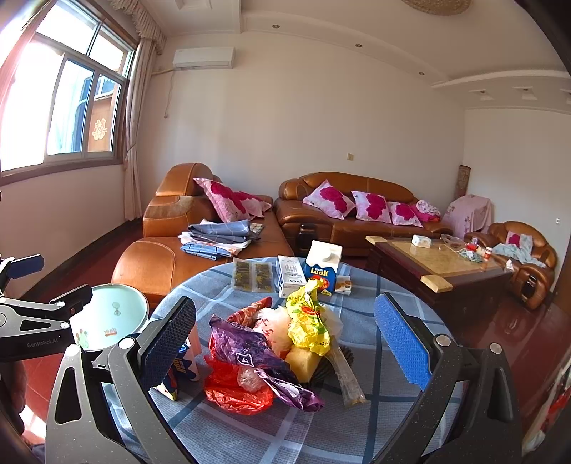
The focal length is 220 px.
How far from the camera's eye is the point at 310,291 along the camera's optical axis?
294 mm

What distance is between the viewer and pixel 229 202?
1653 millimetres

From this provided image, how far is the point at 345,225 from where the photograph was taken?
2.06m

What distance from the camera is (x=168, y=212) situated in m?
1.29

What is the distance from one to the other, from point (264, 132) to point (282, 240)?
1.77 meters

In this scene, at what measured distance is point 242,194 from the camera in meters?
2.06

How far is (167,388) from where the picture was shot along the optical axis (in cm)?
17.9

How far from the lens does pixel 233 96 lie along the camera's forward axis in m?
2.37

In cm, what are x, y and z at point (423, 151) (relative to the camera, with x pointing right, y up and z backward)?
(234.3, 138.5, -294.2)

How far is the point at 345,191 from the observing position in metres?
2.59

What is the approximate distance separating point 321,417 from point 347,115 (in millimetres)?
3215

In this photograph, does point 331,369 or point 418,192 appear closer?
point 331,369

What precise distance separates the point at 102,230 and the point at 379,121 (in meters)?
3.87

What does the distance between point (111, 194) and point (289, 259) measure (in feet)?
7.99

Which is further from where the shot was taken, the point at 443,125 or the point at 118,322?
the point at 443,125

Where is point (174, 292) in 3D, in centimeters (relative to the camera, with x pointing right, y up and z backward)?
(-22.1, -12.0, -40.1)

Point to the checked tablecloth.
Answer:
(374, 420)
